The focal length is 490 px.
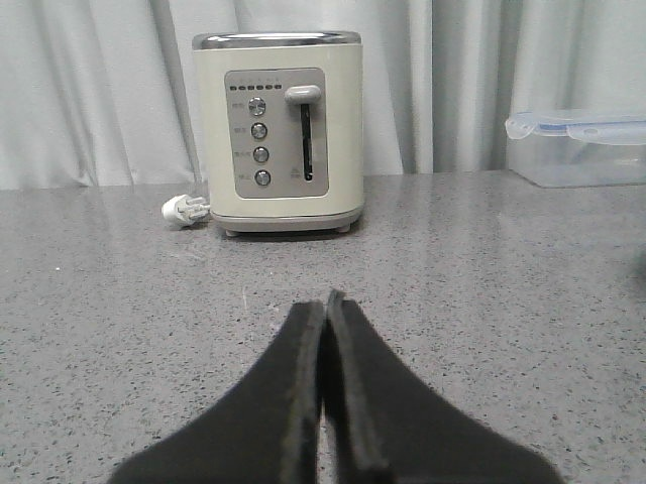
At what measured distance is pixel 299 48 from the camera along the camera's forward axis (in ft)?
1.31

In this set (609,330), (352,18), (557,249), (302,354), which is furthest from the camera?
(352,18)

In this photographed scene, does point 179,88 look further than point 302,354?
Yes

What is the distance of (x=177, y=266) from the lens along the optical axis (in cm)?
41.5

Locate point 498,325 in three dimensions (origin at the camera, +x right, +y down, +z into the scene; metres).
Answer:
(0.108, 0.066, 0.309)

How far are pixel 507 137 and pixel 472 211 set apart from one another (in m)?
0.20

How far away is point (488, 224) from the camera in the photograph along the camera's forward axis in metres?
0.48

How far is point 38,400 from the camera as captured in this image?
0.26 m

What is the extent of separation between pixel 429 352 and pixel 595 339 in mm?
98

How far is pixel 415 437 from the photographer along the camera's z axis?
0.07 metres

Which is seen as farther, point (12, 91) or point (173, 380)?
point (12, 91)

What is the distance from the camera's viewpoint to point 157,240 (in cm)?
47.8

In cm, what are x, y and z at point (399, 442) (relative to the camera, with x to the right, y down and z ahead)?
(1.0, 2.8, 6.3)

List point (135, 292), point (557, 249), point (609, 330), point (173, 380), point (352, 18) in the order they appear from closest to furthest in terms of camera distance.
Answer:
point (173, 380) < point (609, 330) < point (135, 292) < point (557, 249) < point (352, 18)

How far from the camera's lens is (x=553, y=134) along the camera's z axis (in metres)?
0.56

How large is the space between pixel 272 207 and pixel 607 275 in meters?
0.27

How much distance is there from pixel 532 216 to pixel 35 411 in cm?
44.2

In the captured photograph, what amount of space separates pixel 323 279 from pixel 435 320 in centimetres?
9.7

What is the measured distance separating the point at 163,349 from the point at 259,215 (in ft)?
0.56

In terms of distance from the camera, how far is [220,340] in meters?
0.30

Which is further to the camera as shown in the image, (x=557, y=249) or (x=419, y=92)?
(x=419, y=92)

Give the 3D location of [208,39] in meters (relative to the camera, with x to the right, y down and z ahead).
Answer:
(-0.095, -0.148, 0.410)

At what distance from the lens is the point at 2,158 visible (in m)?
0.69
